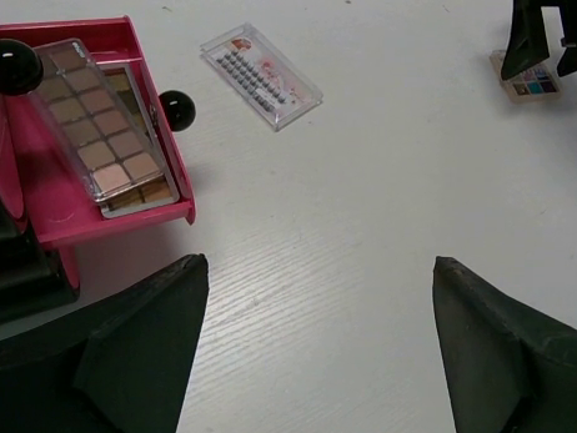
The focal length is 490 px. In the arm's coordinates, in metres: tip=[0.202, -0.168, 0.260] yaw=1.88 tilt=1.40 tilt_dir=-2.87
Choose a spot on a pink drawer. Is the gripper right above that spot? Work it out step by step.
Pink drawer: pixel (45, 195)
Where the gripper would land: (248, 395)
Offset right in the image ≈ -0.147 m
Offset up in the image ≈ 0.105 m
Image right, in the arm's axes = (cos(yaw), sin(yaw)) = (cos(1.88), sin(1.88)) = (-0.304, 0.953)
Image up, in the arm's axes = (-sin(yaw), cos(yaw)) = (-0.953, -0.304)
Move = offset right × image right + offset up × image up = -0.147 × (-0.304, 0.953) + 0.105 × (-0.953, -0.304) = (-0.055, -0.172) m
Target = tip + move = (0.202, -0.168) + (-0.055, -0.172) = (0.147, -0.340) m
Length of the move = √((-0.055)² + (-0.172)²) = 0.181 m
Lined up (within 0.02 m)? 0.181 ≥ 0.02, so no
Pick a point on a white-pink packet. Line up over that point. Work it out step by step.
White-pink packet: pixel (260, 75)
Where the gripper would land: (248, 395)
Offset right in the image ≈ -0.017 m, ignoring height (the point only appears right of the landing spot because of the viewpoint)
Offset up in the image ≈ 0.305 m
Image right, in the arm's axes = (cos(yaw), sin(yaw)) = (cos(1.88), sin(1.88)) = (-0.304, 0.953)
Image up, in the arm's axes = (-sin(yaw), cos(yaw)) = (-0.953, -0.304)
Move = offset right × image right + offset up × image up = -0.017 × (-0.304, 0.953) + 0.305 × (-0.953, -0.304) = (-0.285, -0.109) m
Target = tip + move = (0.202, -0.168) + (-0.285, -0.109) = (-0.083, -0.277) m
Length of the move = √((-0.285)² + (-0.109)²) = 0.305 m
Lined up already (within 0.02 m)? 0.305 ≥ 0.02, so no
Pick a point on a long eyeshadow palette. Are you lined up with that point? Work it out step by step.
Long eyeshadow palette: pixel (95, 126)
Where the gripper would land: (248, 395)
Offset right in the image ≈ -0.127 m
Offset up in the image ≈ 0.156 m
Image right, in the arm's axes = (cos(yaw), sin(yaw)) = (cos(1.88), sin(1.88)) = (-0.304, 0.953)
Image up, in the arm's axes = (-sin(yaw), cos(yaw)) = (-0.953, -0.304)
Move = offset right × image right + offset up × image up = -0.127 × (-0.304, 0.953) + 0.156 × (-0.953, -0.304) = (-0.110, -0.168) m
Target = tip + move = (0.202, -0.168) + (-0.110, -0.168) = (0.092, -0.336) m
Length of the move = √((-0.110)² + (-0.168)²) = 0.201 m
Lined up (within 0.02 m)? 0.201 ≥ 0.02, so no
